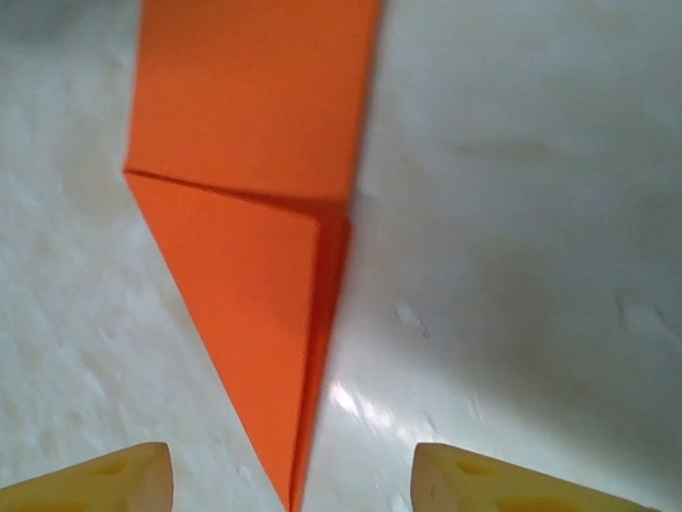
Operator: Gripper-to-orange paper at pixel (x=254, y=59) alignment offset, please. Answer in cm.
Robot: Left by 1.1 cm, up by 6.7 cm.
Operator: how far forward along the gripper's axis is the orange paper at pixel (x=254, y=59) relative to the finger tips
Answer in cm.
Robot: About 10.0 cm.
